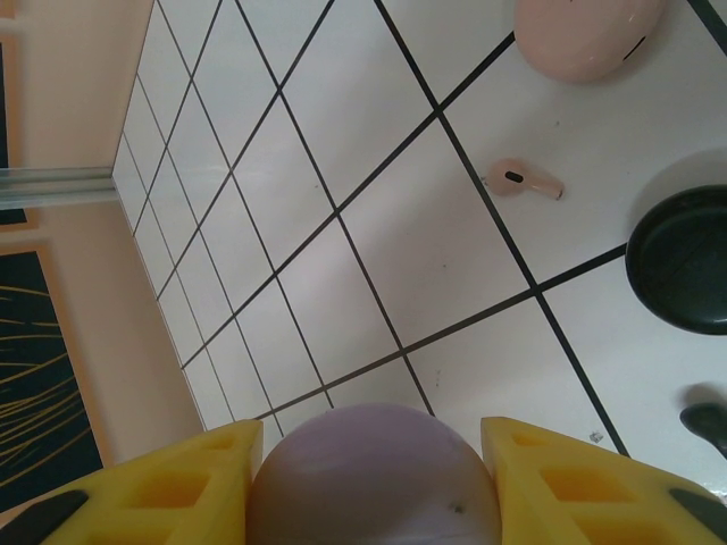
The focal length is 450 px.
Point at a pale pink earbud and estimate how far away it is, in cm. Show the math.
Location: (511, 176)
Edge pixels: (486, 176), (559, 180)
Size in pixels = √((559 − 486)² + (180 − 176)²) = 73 px
Physical size ≈ 3.3 cm
Distance from the camera = focal length × physical size / size in pixels = 450 × 3.3 / 73 = 20.3 cm
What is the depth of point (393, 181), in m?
0.255
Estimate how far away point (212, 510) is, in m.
0.062
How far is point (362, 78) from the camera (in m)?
0.256
